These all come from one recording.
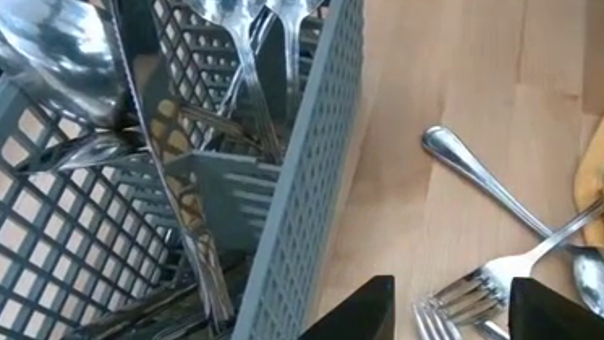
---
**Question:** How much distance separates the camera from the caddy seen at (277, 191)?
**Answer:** Roughly 181 millimeters

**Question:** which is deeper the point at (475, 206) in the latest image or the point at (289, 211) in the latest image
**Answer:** The point at (475, 206) in the latest image

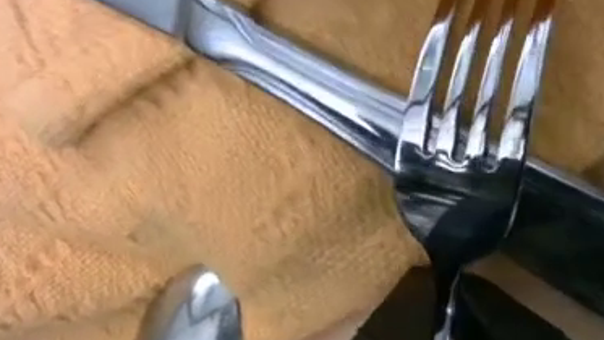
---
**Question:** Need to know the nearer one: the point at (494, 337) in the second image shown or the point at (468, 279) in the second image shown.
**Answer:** The point at (494, 337) in the second image shown

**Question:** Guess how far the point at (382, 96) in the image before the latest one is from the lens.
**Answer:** Roughly 361 millimeters

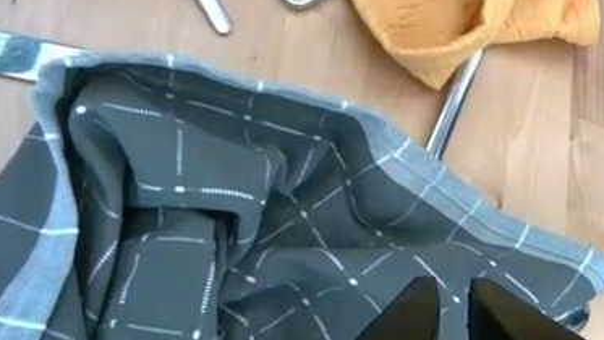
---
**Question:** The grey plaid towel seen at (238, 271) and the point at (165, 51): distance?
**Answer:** Roughly 112 millimeters

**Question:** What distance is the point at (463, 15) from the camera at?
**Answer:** Roughly 289 millimeters

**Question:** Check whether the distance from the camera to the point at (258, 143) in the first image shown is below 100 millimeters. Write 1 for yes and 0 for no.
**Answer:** 0

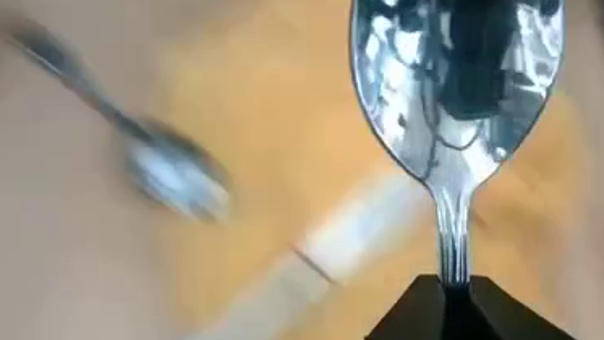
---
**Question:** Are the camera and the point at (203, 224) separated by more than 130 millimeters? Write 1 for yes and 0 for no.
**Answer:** 1

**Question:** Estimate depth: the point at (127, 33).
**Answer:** Roughly 377 millimeters

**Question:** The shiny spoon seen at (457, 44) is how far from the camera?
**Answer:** Roughly 103 millimeters

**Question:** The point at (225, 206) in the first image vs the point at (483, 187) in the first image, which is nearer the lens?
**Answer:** The point at (225, 206) in the first image

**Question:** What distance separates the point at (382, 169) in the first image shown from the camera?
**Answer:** Roughly 332 millimeters

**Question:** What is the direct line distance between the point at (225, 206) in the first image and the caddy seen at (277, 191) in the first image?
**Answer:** Roughly 56 millimeters

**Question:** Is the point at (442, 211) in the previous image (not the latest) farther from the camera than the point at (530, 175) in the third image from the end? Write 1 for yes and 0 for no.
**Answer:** 1

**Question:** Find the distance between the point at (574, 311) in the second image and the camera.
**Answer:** Roughly 86 millimeters

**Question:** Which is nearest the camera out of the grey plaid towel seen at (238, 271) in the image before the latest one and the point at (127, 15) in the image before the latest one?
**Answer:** The grey plaid towel seen at (238, 271) in the image before the latest one

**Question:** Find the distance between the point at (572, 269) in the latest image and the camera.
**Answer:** Roughly 288 millimeters

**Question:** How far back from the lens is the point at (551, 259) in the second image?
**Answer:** Roughly 84 millimeters

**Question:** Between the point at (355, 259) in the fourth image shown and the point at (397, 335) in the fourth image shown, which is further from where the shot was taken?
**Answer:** The point at (355, 259) in the fourth image shown

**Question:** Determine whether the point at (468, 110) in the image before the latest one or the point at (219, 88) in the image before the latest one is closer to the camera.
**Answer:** The point at (219, 88) in the image before the latest one

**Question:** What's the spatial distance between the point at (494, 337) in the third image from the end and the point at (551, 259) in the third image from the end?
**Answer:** Roughly 22 millimeters

